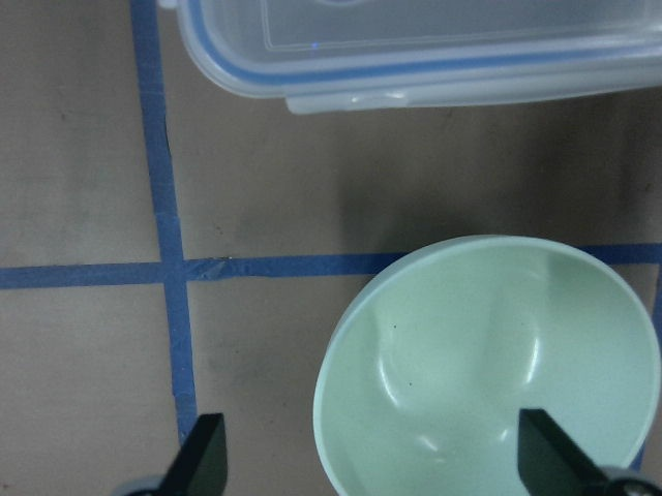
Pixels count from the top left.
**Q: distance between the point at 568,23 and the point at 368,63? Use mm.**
It's about 125 mm.

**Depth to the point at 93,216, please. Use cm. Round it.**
21 cm, roughly.

